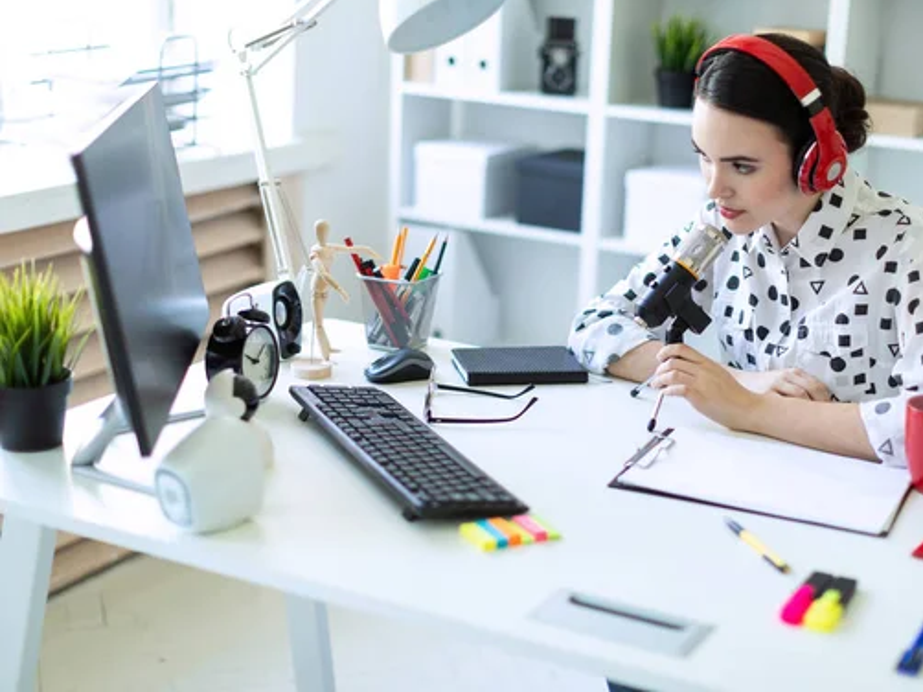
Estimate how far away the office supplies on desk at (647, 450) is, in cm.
165.9
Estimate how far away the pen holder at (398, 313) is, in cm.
202.5
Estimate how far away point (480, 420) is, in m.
1.83
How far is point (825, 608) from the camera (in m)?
1.25
